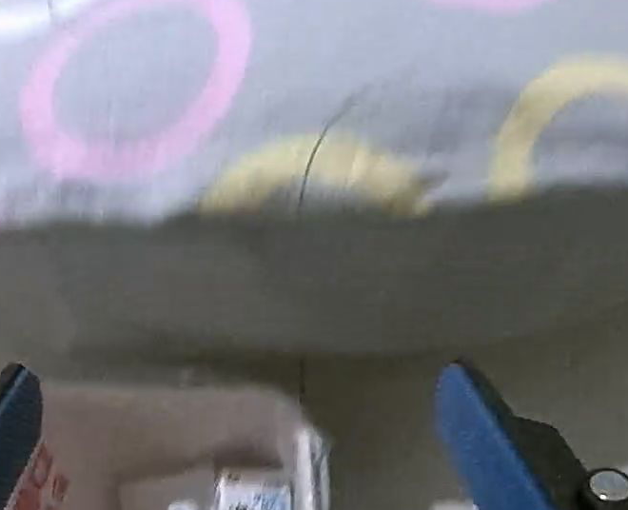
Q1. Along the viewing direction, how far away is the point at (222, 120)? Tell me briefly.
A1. The point at (222, 120) sits 0.222 metres from the camera.

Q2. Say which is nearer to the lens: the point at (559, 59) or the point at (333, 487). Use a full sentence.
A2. The point at (559, 59) and the point at (333, 487) differ in depth, and the closer of them is the point at (559, 59).

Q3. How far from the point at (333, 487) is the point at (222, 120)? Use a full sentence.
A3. A straight line from the point at (222, 120) to the point at (333, 487) would be 0.452 metres long.

